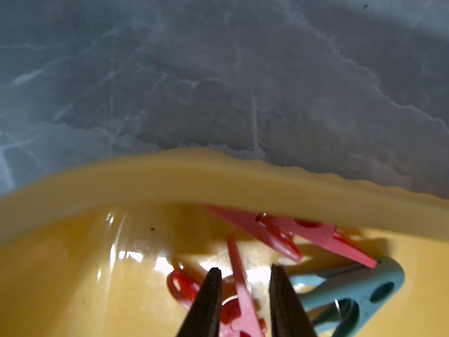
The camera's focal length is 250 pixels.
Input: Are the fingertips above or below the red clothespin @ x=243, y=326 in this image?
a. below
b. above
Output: b
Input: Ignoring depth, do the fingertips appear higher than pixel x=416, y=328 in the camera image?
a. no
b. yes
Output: b
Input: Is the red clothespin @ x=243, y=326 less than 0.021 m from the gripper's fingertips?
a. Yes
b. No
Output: b
